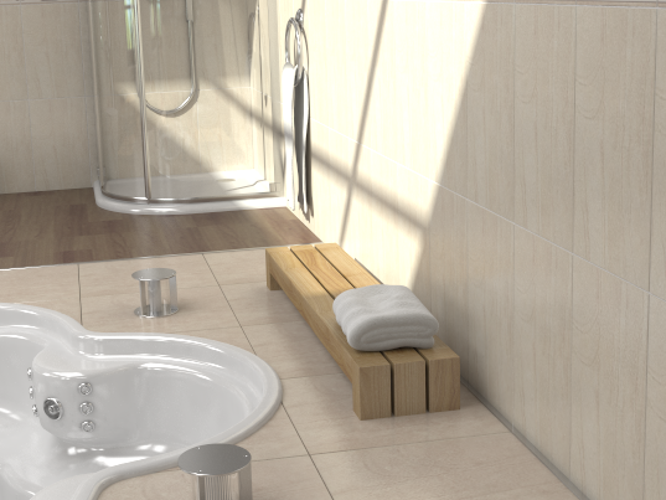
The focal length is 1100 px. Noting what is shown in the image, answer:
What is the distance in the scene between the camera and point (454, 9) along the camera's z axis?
2.84 metres

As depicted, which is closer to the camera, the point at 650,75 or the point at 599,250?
the point at 650,75

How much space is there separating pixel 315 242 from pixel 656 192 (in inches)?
107

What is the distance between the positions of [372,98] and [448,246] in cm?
81

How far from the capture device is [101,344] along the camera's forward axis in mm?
3383

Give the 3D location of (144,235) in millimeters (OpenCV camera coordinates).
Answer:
(-831, -65, 4803)

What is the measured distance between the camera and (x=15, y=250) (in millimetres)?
4596

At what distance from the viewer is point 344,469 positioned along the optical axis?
98.1 inches

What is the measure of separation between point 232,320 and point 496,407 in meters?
1.07

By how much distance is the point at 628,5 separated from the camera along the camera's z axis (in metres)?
1.99

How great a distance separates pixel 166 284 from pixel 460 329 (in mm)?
1101

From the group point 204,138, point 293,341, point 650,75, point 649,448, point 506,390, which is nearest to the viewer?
point 650,75

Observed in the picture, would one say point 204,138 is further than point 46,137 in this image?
No

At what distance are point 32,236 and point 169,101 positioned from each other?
900 mm

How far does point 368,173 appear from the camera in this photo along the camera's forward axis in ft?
12.4

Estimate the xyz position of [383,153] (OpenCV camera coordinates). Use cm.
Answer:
(16, -32, 359)

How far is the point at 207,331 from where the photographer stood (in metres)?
3.46

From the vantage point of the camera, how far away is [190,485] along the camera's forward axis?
2.42 m

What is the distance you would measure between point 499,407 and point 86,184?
370cm

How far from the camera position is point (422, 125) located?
125 inches

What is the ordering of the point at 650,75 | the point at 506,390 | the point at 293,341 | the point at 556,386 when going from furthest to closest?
the point at 293,341
the point at 506,390
the point at 556,386
the point at 650,75

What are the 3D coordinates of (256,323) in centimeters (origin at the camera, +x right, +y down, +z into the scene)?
(-25, 23, 354)
